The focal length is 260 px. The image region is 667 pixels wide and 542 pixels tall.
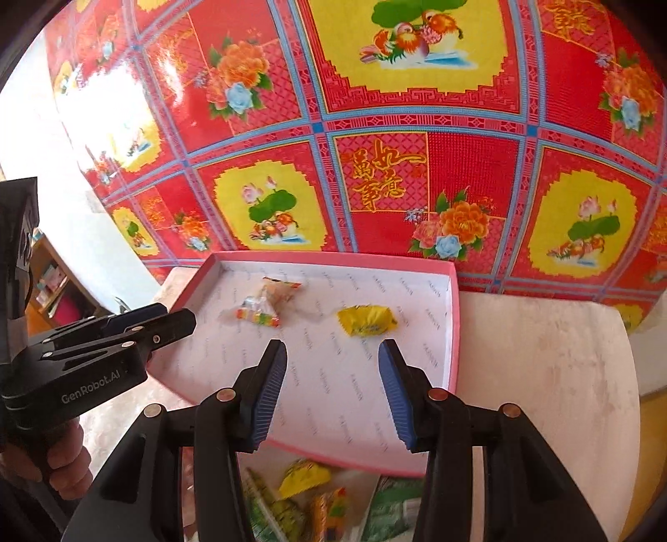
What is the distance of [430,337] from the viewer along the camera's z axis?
0.20 meters

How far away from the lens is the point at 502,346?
0.17 m

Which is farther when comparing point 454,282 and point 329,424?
point 454,282

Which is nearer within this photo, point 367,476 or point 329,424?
point 367,476

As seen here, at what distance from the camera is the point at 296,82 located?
0.13 metres

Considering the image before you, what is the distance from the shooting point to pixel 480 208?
0.16 metres

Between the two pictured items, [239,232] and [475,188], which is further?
[239,232]

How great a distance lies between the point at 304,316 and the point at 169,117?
23.5cm

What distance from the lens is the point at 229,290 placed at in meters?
0.29

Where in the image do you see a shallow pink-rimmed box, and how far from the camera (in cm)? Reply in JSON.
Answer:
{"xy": [455, 317], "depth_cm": 17.4}

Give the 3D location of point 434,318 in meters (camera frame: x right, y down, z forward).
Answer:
(0.086, 0.033, 0.206)

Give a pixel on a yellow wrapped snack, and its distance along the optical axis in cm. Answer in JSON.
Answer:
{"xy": [367, 320], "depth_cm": 19.2}

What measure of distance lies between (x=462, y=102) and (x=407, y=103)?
3.5 cm

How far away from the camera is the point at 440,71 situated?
0.10 metres

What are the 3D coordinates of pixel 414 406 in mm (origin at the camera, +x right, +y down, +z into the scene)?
(26, 40, 71)

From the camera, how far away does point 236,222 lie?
9.94 inches

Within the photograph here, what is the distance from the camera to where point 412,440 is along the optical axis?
6.1cm

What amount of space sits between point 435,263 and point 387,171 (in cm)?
9.1

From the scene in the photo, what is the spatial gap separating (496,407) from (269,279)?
25.1 centimetres
